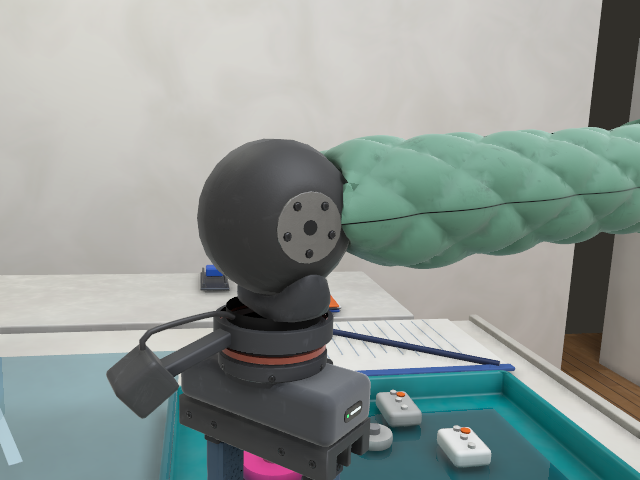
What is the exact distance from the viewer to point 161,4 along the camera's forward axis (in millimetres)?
2482

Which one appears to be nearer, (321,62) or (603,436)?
(603,436)

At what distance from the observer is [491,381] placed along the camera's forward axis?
116.6cm

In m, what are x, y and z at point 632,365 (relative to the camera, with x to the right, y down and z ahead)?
(1.678, 0.674, 3.155)

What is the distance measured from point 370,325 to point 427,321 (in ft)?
0.552

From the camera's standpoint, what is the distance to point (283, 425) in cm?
31.9

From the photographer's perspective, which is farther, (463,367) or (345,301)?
(345,301)

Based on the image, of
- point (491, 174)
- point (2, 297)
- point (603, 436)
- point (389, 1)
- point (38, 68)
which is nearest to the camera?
point (491, 174)

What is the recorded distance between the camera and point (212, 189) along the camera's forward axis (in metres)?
0.305

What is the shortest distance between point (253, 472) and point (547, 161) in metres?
0.628

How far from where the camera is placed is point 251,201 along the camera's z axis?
0.291 m

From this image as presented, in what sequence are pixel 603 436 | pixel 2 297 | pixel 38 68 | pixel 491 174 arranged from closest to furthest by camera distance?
pixel 491 174, pixel 603 436, pixel 2 297, pixel 38 68

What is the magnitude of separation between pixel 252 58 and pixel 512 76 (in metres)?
1.257

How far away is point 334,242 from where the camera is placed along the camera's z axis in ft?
1.009

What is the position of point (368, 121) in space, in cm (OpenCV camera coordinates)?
(22.7, -55.4, 274.6)

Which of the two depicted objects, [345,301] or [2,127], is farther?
[2,127]

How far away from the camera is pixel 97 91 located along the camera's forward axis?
8.178ft

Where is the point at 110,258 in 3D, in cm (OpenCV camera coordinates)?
(-93.6, 8.3, 262.5)

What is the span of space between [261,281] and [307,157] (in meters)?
0.069

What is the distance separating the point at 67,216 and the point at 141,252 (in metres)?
0.347

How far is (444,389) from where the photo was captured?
114.8 centimetres

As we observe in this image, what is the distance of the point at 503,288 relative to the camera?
3.043 metres

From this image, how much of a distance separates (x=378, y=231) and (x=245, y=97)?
2.412 meters
